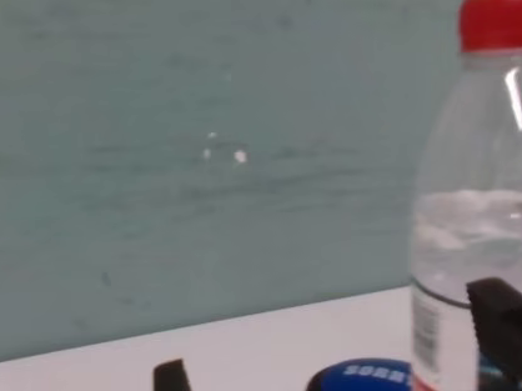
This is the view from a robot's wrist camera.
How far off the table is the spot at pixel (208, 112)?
15.7 cm.
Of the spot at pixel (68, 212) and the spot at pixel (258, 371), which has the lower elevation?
The spot at pixel (258, 371).
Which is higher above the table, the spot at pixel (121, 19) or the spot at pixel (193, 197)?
The spot at pixel (121, 19).
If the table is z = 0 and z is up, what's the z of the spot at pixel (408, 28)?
20.4 cm.
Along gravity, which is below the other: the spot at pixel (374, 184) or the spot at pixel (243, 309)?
The spot at pixel (243, 309).
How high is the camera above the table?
23.5 cm.
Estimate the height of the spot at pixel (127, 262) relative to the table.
5.5 cm.
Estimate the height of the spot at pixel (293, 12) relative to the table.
22.1 cm.
